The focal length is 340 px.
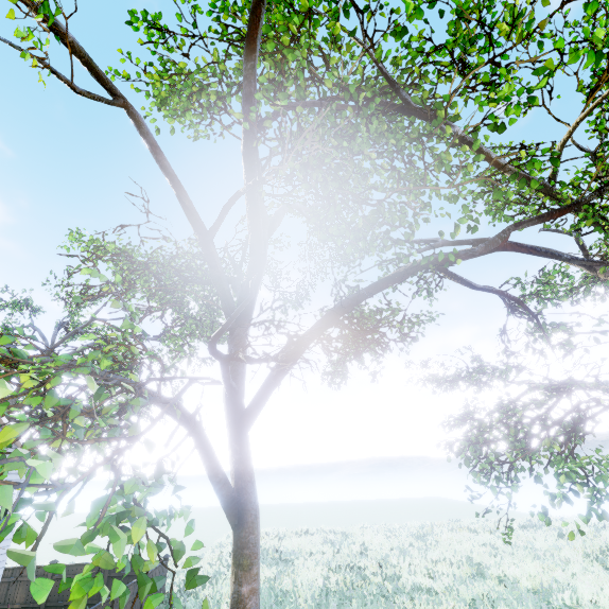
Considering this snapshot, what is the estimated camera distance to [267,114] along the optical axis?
5.17 m

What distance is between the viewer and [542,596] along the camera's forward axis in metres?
15.1

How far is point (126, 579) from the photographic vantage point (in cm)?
1613

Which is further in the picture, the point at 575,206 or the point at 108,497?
the point at 575,206

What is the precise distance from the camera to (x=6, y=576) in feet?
53.1

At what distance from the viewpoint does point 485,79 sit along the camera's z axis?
3.67 metres

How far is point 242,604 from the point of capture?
17.6ft

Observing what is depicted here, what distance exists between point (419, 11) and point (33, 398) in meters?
4.95

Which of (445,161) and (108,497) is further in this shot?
(445,161)

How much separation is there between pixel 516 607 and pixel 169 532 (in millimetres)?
38581

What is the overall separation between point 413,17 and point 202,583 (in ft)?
16.2

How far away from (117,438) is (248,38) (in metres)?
6.37

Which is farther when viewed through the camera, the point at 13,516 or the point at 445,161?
the point at 445,161

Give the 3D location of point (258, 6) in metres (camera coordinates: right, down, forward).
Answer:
(-0.73, -4.66, 5.39)

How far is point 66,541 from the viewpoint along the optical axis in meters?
1.39

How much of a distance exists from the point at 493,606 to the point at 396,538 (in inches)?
534

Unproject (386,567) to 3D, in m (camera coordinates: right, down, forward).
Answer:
(4.90, 15.70, 20.06)

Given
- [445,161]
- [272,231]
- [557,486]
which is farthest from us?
[445,161]

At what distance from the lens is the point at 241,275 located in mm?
9270

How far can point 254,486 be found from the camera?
6.27m

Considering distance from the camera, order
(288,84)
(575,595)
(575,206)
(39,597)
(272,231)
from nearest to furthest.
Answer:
(39,597)
(288,84)
(575,206)
(272,231)
(575,595)

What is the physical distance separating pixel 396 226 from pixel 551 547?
31158mm

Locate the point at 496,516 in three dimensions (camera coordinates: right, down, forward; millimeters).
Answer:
(23518, 26032, 41362)
